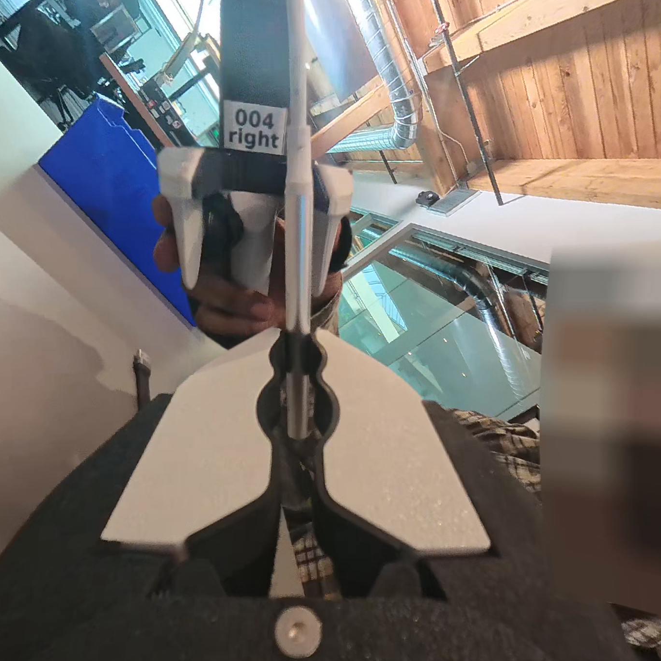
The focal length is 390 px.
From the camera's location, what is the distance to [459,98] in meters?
4.193

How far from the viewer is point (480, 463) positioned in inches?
3.13

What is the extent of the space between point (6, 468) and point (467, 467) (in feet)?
0.629

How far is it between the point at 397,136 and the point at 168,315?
4296 mm

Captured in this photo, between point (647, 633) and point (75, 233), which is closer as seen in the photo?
point (647, 633)

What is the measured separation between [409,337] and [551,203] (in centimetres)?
160.9

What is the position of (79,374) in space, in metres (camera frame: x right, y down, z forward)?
(-0.169, 0.031, 0.249)

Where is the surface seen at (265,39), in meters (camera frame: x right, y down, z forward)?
(-0.037, -0.158, 0.228)

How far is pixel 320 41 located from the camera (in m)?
3.984

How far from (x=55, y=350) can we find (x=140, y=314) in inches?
7.11

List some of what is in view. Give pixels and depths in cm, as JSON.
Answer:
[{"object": "wood-plank wall", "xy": [591, 48], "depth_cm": 294.1}, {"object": "slim silver USB hub", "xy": [299, 260], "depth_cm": 11.3}, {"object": "silver duct", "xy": [400, 88], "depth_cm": 376.9}]

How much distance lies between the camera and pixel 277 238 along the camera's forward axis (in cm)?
24.6

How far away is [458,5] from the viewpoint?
3.697 m

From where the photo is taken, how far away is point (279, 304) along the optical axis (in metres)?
0.248

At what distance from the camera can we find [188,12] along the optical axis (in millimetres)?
5257

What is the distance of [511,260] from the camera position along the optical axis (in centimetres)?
322.4
